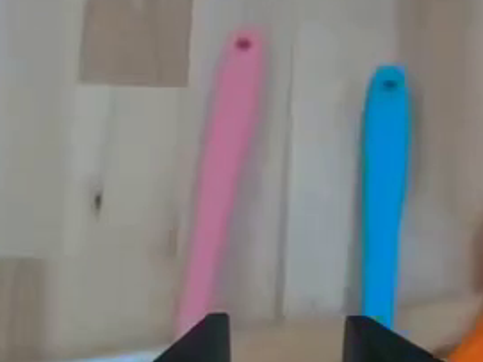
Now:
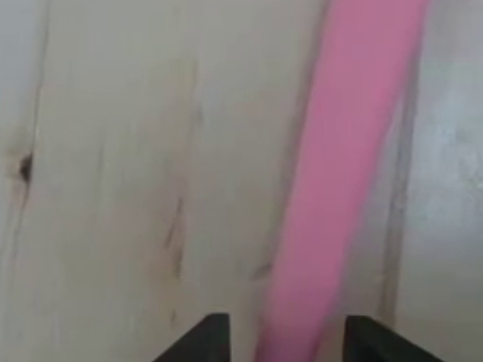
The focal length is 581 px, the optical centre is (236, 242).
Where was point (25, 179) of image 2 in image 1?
[97, 204]
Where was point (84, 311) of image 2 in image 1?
[127, 272]
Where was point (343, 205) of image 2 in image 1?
[256, 213]
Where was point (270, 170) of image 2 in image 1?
[220, 198]
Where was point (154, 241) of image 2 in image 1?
[163, 235]
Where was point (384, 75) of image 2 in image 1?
[272, 152]
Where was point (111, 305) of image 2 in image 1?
[141, 268]
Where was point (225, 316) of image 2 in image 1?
on the gripper
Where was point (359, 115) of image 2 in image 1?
[262, 170]
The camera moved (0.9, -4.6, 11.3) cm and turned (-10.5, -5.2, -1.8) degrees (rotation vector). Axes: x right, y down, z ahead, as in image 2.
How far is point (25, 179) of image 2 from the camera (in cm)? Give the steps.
In image 1: (97, 204)
Lens distortion: small
Corrected for the turn = (97, 204) rotated by (10.5, 5.2, 1.8) degrees = (152, 92)
Parallax in x = 152 - 25 = 127 px
Pixels from centre = 152 - 236 = -84 px
Depth = (focal length * move right - pixels from centre * move ahead) / parallax = (581 * 0.9 - (-84) * 11.3) / 127 = (522.9 - (-949.2)) / 127 = 1472.1 / 127 = 11.6 cm
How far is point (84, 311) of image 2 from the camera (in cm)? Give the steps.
In image 1: (127, 272)
Lens distortion: small
Corrected for the turn = (127, 272) rotated by (10.5, 5.2, 1.8) degrees = (181, 163)
Parallax in y = 163 - 311 = -148 px
Pixels from centre = 163 - 242 = -79 px
Depth = (focal length * move down - pixels from centre * move ahead) / parallax = (581 * (-4.6) - (-79) * 11.3) / (-148) = (-2672.6 - (-892.7)) / (-148) = -1779.9 / (-148) = 12.0 cm
